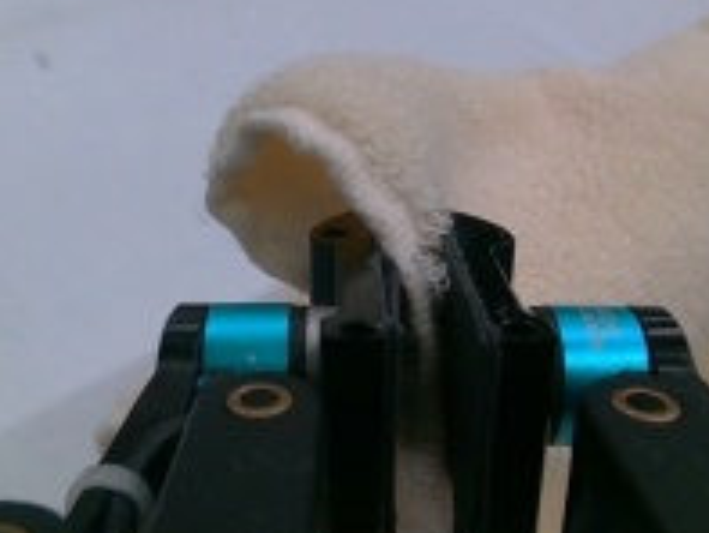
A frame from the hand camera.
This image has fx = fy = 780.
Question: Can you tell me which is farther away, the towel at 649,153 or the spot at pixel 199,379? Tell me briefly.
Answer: the towel at 649,153

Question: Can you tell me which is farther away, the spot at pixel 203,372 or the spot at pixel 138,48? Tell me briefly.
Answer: the spot at pixel 138,48

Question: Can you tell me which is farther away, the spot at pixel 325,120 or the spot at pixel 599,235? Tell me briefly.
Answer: the spot at pixel 599,235

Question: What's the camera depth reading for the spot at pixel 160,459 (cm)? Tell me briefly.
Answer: Approximately 7.1 cm.

